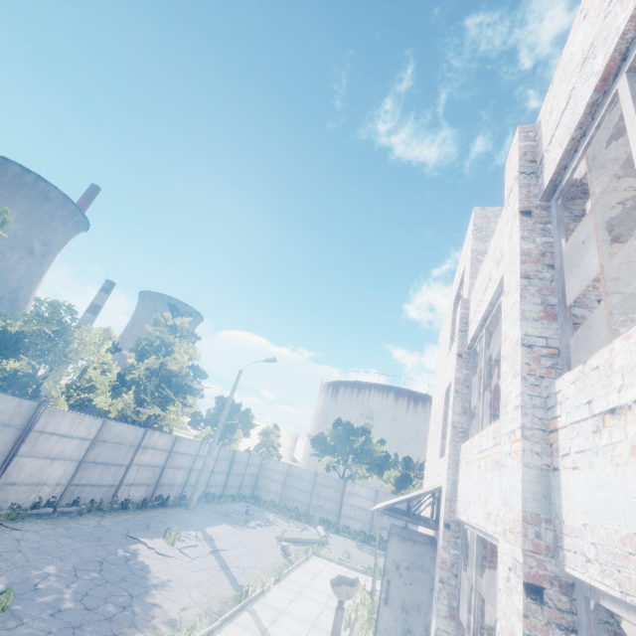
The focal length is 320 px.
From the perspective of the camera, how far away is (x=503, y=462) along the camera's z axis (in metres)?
2.99

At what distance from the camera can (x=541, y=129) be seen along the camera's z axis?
155 inches

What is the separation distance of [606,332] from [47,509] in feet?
59.1

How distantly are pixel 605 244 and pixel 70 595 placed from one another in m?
13.1

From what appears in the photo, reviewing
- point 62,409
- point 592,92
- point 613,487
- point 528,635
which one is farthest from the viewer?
point 62,409

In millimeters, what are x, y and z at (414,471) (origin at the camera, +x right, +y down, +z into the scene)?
(10445, 16551, 34281)

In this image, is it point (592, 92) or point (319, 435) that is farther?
point (319, 435)

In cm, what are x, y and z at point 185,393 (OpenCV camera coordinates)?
(-802, 453, 1922)

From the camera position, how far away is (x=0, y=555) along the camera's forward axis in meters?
8.67

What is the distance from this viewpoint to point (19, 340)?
1499 cm

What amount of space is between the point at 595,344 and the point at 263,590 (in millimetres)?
12799

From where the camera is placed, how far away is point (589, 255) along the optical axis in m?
3.22

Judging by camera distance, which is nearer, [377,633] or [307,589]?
[377,633]

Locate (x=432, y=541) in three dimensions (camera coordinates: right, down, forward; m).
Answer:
(3.25, 6.31, 8.99)

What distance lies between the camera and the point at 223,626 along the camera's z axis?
27.2ft

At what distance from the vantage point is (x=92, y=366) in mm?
21734

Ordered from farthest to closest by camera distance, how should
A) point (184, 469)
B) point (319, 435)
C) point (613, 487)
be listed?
point (319, 435)
point (184, 469)
point (613, 487)

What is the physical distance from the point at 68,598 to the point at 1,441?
6629mm

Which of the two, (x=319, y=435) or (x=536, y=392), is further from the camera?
(x=319, y=435)

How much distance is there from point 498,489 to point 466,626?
3.66m

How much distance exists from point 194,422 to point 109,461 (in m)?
16.3

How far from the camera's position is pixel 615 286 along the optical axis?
16.2 ft

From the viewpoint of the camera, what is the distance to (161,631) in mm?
7414
